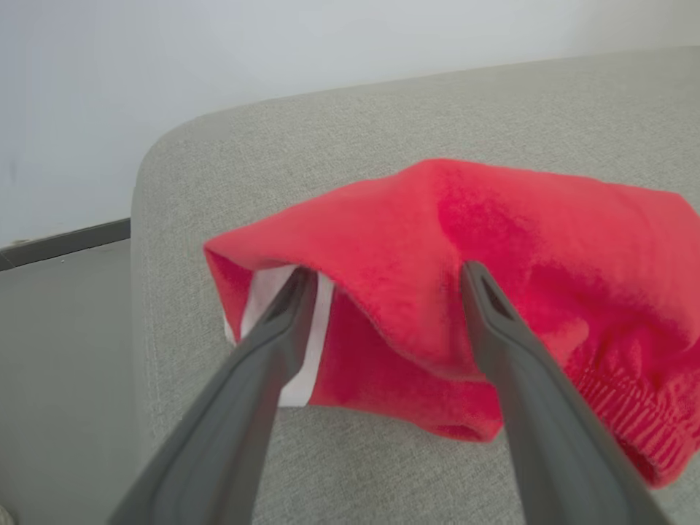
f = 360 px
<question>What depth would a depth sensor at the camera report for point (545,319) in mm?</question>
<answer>127 millimeters</answer>
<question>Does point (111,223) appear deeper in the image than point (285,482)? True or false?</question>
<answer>True</answer>
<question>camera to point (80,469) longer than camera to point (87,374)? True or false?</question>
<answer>False</answer>
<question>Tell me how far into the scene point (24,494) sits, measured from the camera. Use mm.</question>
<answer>472 millimeters</answer>
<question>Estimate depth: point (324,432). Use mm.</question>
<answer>169 millimeters</answer>
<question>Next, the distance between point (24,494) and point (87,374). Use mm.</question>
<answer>179 millimeters</answer>
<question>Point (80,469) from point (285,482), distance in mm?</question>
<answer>527 millimeters</answer>
